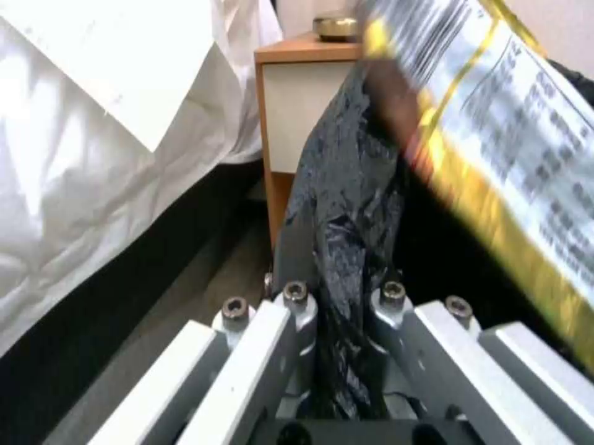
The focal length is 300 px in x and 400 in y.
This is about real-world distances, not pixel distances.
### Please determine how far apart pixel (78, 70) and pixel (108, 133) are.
roughly 5.3 centimetres

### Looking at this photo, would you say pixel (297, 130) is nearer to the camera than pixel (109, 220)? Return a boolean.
false

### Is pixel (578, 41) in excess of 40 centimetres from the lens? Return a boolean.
true

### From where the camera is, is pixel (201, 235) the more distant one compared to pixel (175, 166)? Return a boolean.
true

